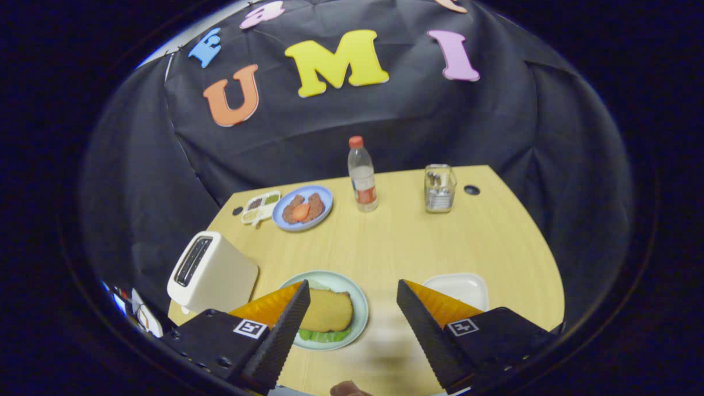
### Find the distance between the spot at (285, 156) and the camera. In mm, please. Just the number.
794

### Find the distance between the white tray at pixel (462, 287) and the camera. In mm, please. Just the number.
274

### Find the distance between the pale green plate at pixel (358, 292) and the camera. In mm, please. Just the number.
308

### Find the distance between the wooden table at pixel (407, 240) and the camera. In mm, please. Just the number.
425

